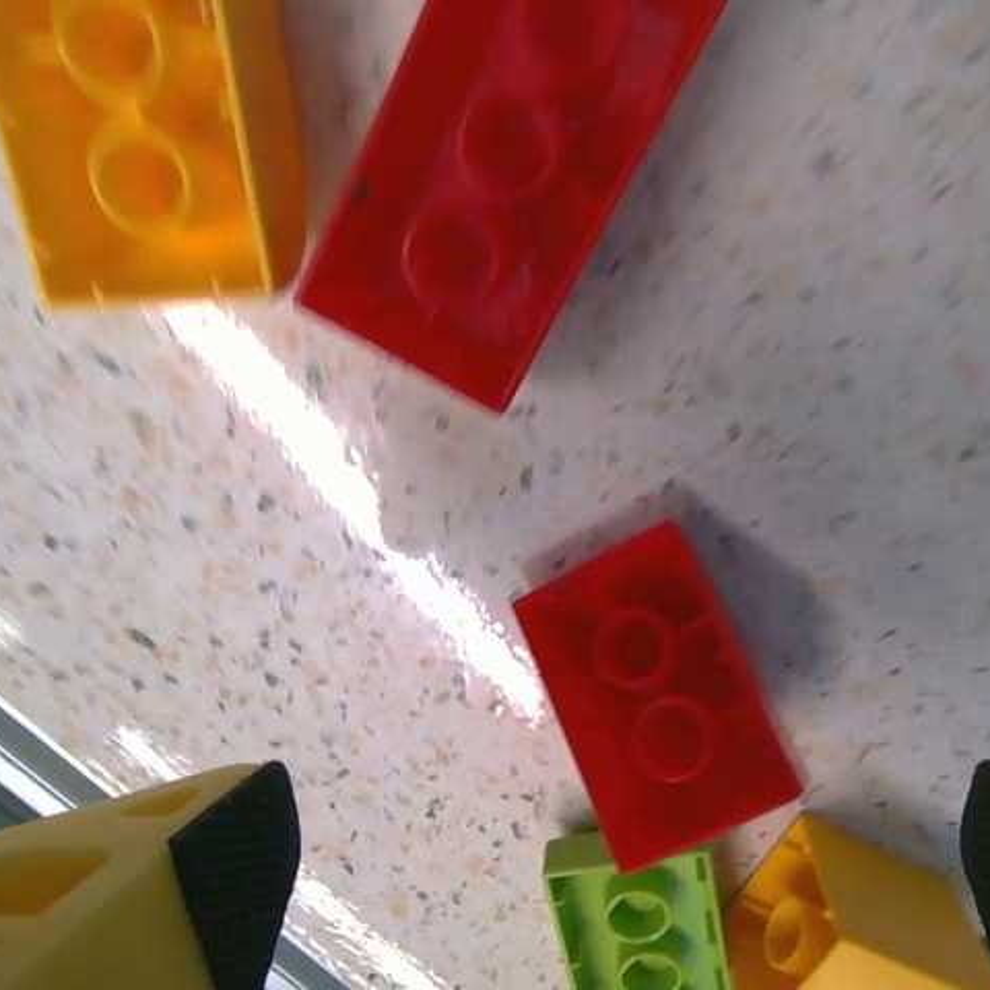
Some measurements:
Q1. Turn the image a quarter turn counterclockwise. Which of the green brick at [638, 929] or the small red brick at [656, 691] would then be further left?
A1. the small red brick

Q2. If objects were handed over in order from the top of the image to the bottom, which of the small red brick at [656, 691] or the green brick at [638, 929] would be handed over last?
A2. the green brick

